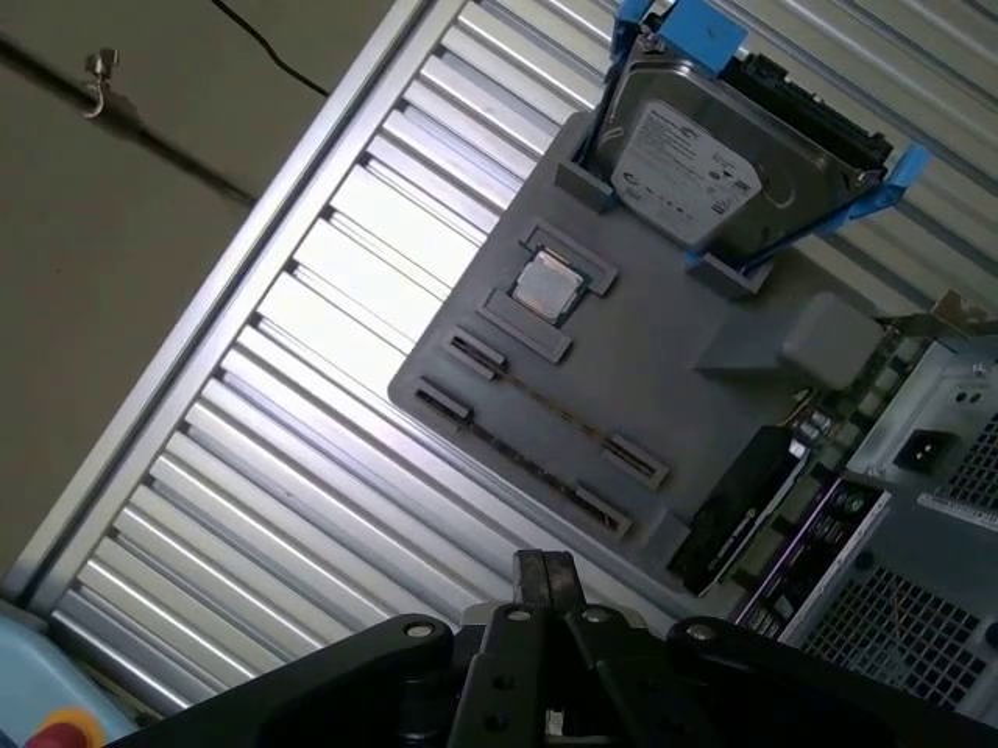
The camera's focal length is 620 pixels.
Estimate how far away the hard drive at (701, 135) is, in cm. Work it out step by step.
Real size: about 9.7 cm
Opposite edges: (618, 81), (822, 216)
Size in pixels = sqrt((822 - 618)^2 + (216 - 81)^2) = 245 px
Distance = focal length * real size / size in pixels = 620 * 9.7 / 245 = 24.5 cm
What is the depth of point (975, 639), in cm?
22.0
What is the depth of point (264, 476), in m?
0.375
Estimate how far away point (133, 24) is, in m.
1.104
